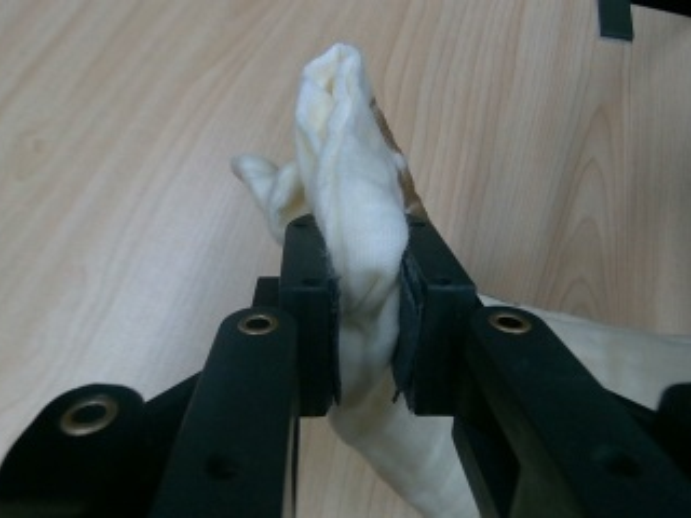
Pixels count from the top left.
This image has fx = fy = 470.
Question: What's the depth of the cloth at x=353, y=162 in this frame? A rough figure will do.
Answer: I'd say 10 centimetres.

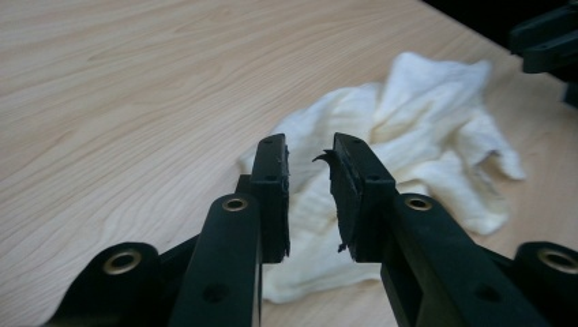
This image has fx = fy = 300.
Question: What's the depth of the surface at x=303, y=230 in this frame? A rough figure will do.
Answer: I'd say 18 centimetres.

